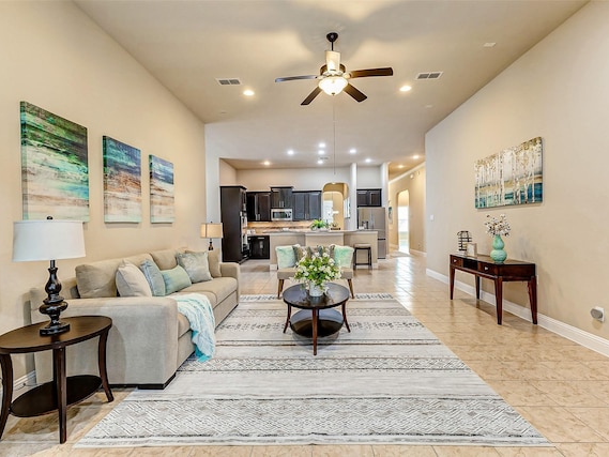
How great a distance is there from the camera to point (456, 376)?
2243mm

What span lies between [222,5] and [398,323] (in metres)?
3.68

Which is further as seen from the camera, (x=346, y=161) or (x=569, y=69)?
(x=346, y=161)

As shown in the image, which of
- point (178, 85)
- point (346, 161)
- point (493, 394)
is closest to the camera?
point (493, 394)

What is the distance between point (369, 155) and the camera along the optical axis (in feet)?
27.5

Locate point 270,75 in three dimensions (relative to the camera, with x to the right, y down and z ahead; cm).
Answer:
(-45, -200, 382)

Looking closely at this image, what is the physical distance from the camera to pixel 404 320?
352 cm

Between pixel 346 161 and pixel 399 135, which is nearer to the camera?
pixel 399 135

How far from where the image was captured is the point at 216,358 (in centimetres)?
263

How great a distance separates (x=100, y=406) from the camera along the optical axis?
6.52ft

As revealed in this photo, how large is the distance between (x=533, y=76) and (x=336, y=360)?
3.76 metres

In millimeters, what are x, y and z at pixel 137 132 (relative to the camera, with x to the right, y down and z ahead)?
(-2004, -1156, 3531)

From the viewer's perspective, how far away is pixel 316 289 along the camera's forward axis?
2987 mm

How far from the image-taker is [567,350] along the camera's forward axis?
8.72ft

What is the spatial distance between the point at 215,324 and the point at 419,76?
13.2 feet

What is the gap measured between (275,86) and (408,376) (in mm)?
3850

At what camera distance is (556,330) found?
3057 mm

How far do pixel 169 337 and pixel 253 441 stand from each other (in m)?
0.97

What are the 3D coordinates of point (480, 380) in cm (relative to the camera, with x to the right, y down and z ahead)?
(131, 114, 218)

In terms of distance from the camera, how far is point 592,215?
2.67 meters

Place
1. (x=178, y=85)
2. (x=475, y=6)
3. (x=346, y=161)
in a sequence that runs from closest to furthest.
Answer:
1. (x=475, y=6)
2. (x=178, y=85)
3. (x=346, y=161)

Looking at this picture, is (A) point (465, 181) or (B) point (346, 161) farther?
(B) point (346, 161)

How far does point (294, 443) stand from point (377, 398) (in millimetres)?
661
